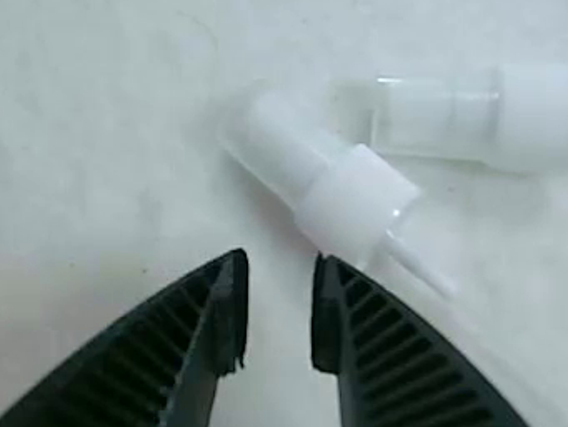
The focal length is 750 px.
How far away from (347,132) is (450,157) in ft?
0.084

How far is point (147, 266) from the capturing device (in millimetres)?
171

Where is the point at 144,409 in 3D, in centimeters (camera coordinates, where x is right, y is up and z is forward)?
(-1.8, -2.5, 9.9)

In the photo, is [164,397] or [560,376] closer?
[164,397]

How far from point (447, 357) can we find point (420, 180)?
6.7cm

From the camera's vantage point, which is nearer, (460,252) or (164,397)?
(164,397)

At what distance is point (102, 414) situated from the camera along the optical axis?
0.320 feet

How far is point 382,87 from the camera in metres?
0.162

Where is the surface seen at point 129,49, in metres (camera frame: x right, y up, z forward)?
(-0.038, 0.041, 0.186)

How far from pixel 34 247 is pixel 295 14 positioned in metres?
0.084

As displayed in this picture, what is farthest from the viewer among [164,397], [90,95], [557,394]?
[90,95]

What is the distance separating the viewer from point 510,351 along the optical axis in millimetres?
158

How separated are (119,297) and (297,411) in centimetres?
4.7

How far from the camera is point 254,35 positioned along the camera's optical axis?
0.184 m

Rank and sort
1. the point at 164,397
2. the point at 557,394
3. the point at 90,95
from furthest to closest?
the point at 90,95, the point at 557,394, the point at 164,397

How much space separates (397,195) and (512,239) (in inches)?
1.32

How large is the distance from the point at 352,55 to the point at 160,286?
0.232ft

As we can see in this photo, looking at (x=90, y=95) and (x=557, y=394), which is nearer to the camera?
(x=557, y=394)

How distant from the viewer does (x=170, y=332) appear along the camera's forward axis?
0.389 feet

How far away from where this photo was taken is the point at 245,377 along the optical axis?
162 mm

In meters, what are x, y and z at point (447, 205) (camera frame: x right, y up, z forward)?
(0.037, 0.002, 0.167)

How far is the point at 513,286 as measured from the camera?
0.530 ft

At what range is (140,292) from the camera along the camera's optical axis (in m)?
0.169
